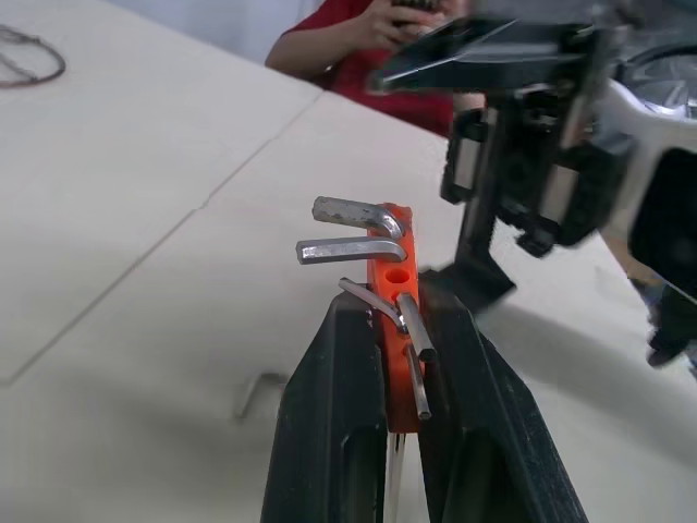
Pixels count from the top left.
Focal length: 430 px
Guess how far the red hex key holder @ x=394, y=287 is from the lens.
8.2 cm
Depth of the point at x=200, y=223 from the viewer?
27.4 cm
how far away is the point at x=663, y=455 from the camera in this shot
24.1 cm
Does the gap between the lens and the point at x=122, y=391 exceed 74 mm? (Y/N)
Y
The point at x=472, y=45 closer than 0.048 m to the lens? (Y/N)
N
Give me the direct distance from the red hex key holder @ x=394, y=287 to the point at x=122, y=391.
14.0 cm
